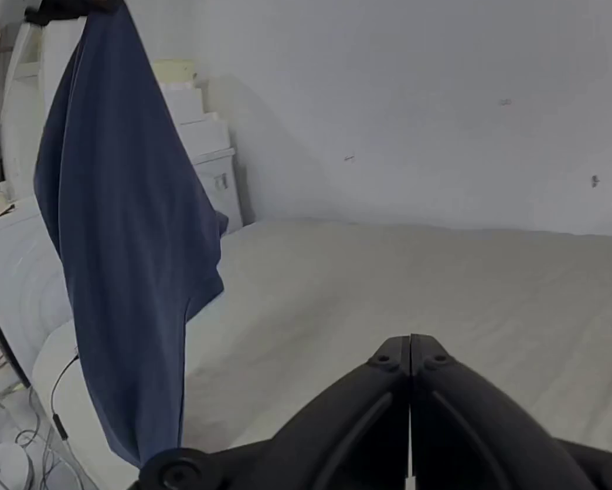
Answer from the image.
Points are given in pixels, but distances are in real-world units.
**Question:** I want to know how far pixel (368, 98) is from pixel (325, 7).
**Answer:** 46 centimeters

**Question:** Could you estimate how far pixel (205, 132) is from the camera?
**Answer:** 150 centimeters

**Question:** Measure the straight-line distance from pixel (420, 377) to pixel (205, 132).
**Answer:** 161 centimeters

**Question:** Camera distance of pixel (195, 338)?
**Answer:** 76 centimeters

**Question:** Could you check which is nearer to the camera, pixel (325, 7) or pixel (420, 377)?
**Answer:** pixel (420, 377)

